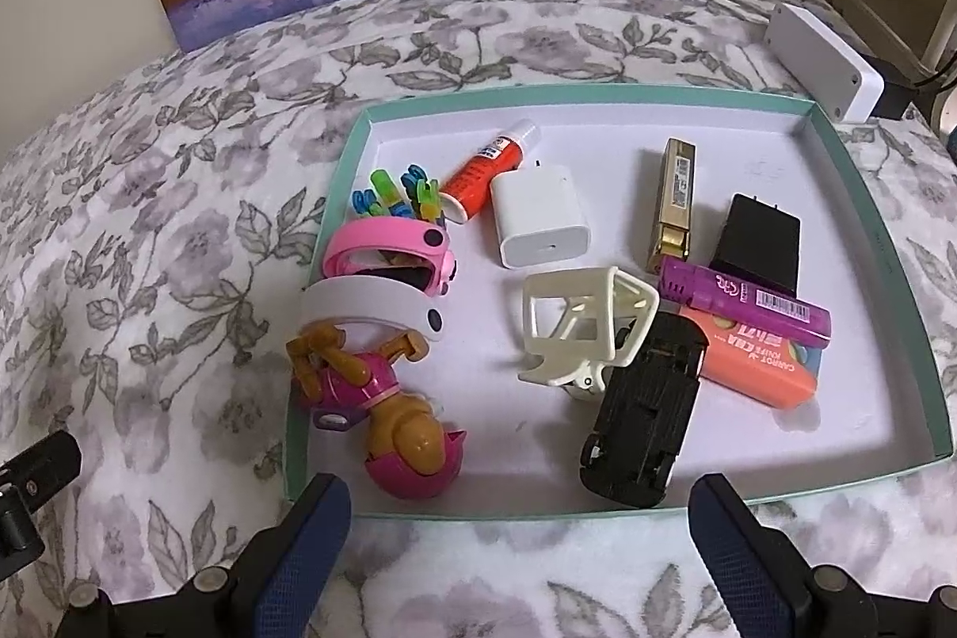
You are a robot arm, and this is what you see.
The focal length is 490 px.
A tight bounding box around the white charger plug must grow to also include the orange eraser. Which side edge has to be pushed outward, the left or right one?
right
Where would you grab the black toy car, its left or right side, to pull it in toward the middle of the image?
left
Sweeping your eyes right to left across the picture, which one do you see second, the black adapter or the white charger plug?
the white charger plug
Drag the gold harmonica horizontally toward the nearest side edge of the frame. Which of its sides is at the front, right or left?
right
Does moving the black adapter to the image centre require decreasing its x-coordinate?
yes
